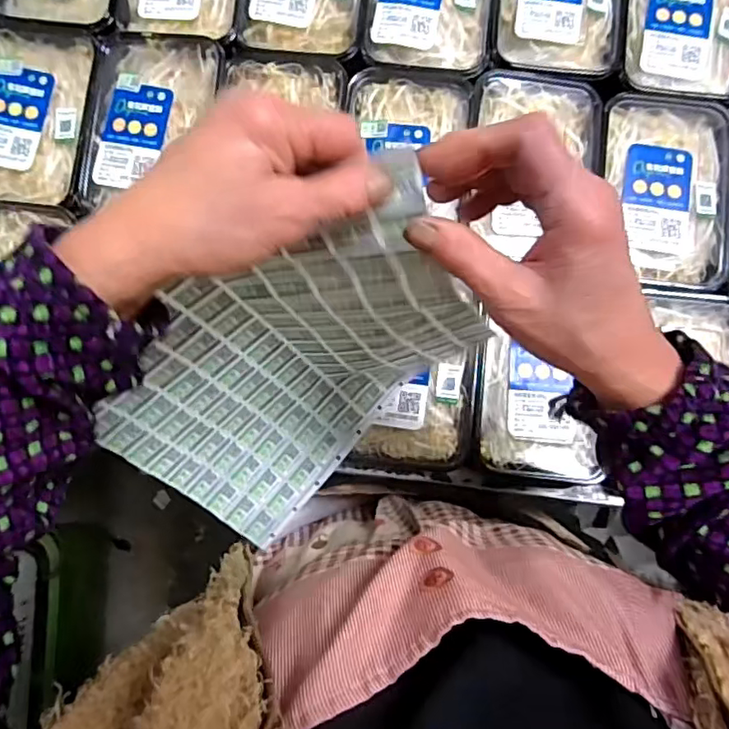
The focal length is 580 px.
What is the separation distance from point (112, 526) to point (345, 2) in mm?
1110

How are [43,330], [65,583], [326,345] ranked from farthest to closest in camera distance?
[65,583]
[326,345]
[43,330]

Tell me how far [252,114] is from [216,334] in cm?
18.5

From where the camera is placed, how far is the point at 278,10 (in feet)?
1.84

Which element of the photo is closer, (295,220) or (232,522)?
(295,220)

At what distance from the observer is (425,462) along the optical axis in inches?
20.36

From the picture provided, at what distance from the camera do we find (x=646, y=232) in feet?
1.74

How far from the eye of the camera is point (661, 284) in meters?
0.54

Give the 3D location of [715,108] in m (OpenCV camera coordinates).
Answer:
(0.327, -0.239, 0.541)

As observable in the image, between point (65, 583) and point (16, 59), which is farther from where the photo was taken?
point (65, 583)

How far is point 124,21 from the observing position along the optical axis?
0.57 metres

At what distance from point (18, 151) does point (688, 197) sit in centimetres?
62.6

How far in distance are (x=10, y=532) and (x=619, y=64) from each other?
61.5 centimetres

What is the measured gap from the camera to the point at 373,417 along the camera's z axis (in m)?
0.51

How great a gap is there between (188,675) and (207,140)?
0.711 feet

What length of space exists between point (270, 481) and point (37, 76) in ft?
1.47

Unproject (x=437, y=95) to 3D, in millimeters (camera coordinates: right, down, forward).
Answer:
(70, -256, 555)

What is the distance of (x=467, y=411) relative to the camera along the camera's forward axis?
1.698 ft

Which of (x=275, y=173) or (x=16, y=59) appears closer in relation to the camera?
(x=275, y=173)

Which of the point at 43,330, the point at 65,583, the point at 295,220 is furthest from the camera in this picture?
the point at 65,583

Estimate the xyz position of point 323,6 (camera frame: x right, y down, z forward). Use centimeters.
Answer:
(-3.9, -34.7, 56.2)

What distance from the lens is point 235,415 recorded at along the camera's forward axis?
17.63 inches

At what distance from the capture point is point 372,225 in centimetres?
29.4
